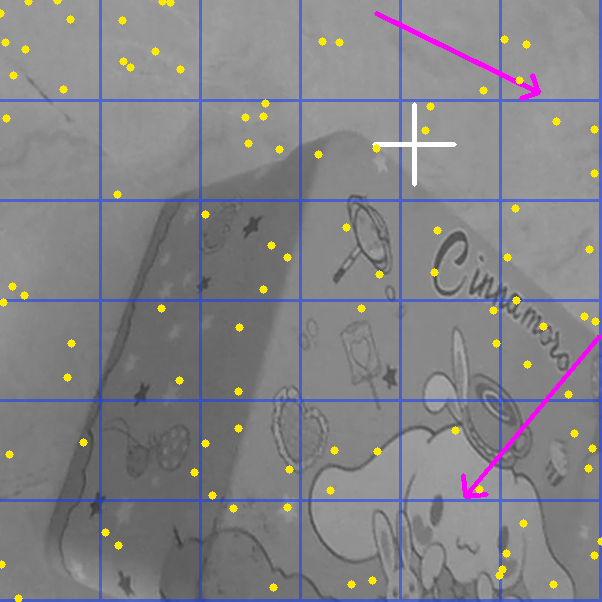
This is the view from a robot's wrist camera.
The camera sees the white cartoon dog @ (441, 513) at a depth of 0.199 metres.
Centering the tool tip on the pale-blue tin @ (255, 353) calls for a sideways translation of 0.002 metres to the left.
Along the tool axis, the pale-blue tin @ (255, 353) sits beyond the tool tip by 0.073 metres.
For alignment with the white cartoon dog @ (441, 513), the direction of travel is right.
